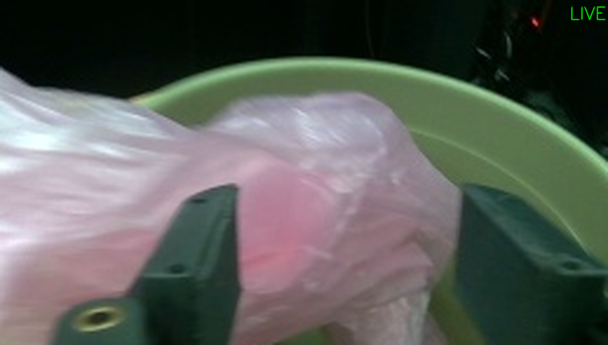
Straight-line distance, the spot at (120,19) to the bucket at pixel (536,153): 1310 mm.
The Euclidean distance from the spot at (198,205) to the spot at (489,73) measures 1936 mm.
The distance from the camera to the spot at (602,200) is 208 mm.
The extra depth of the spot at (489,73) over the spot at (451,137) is 1594 mm.
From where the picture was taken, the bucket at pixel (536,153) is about 238 mm away.
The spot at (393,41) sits 1604 mm from the camera.
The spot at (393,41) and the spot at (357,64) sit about 1401 mm from each other.
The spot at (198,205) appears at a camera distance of 92 mm.
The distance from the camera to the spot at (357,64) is 272 mm.
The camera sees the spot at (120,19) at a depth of 1343 mm.
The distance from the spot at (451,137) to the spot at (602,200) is 81 mm.
